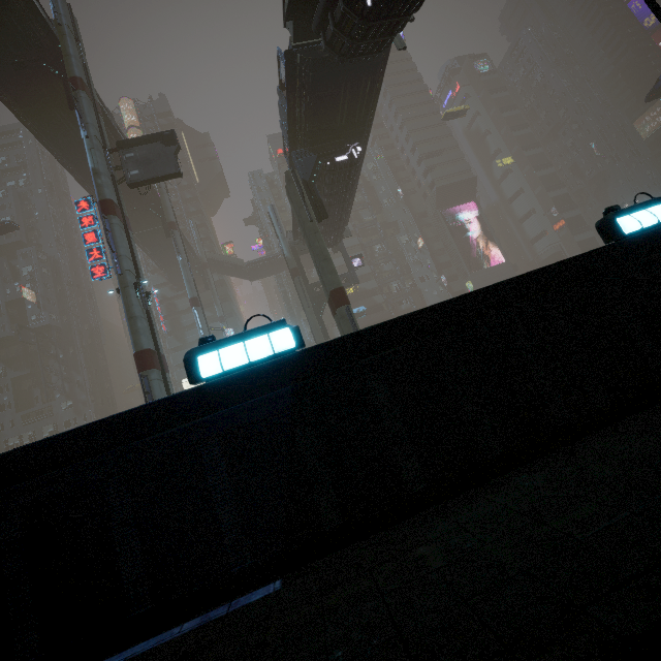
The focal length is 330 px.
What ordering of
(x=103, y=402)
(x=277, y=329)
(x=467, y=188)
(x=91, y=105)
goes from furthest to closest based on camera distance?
(x=467, y=188), (x=103, y=402), (x=91, y=105), (x=277, y=329)

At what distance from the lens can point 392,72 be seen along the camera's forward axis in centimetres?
7100

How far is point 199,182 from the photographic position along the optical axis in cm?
6881

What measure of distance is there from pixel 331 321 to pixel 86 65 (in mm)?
44719

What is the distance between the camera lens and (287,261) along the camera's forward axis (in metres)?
35.9

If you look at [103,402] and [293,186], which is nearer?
[293,186]

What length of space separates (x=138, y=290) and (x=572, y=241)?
88.2 m

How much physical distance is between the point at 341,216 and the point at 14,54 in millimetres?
23764

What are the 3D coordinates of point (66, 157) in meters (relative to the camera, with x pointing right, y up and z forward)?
(-23.00, 15.08, 28.81)

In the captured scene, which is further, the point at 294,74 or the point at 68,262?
the point at 68,262

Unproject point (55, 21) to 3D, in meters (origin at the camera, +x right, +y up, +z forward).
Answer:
(-17.67, 19.86, 21.22)

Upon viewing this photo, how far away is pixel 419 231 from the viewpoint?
7019cm

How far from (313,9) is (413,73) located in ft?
242

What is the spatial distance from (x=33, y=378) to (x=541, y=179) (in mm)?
112226

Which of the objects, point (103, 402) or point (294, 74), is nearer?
point (294, 74)

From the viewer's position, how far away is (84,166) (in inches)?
1188

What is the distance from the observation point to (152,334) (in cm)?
1761

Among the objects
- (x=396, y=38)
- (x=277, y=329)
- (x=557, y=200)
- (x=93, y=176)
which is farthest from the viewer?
(x=557, y=200)

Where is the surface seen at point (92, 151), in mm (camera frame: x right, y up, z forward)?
(-13697, 10310, 19016)

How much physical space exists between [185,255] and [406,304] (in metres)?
40.6

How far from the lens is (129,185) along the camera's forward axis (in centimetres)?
2031

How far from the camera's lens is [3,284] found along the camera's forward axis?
2208 inches

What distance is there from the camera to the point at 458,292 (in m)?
66.2
